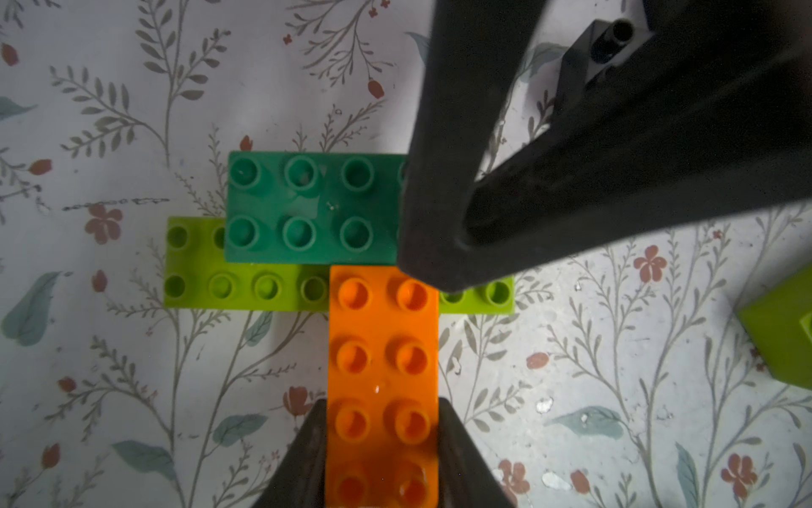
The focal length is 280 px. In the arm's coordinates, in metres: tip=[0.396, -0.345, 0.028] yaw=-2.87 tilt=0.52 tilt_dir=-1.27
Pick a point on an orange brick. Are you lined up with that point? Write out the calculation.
Orange brick: at (381, 352)
Going straight down, the gripper lands at: (386, 411)
Offset right in the image ≈ -0.001 m
Offset up in the image ≈ 0.024 m
Image right, in the arm's axes = (cos(yaw), sin(yaw)) = (cos(-2.87), sin(-2.87)) = (-0.963, -0.268)
Image up, in the arm's axes = (-sin(yaw), cos(yaw)) = (0.268, -0.963)
Move = offset right × image right + offset up × image up = -0.001 × (-0.963, -0.268) + 0.024 × (0.268, -0.963) = (0.007, -0.023) m
New position = tip + move = (0.396, -0.345) + (0.007, -0.023) = (0.403, -0.368) m
Length of the move = √(0.007² + (-0.023)²) = 0.024 m
Lined up (within 0.02 m)? 0.024 ≥ 0.02, so no
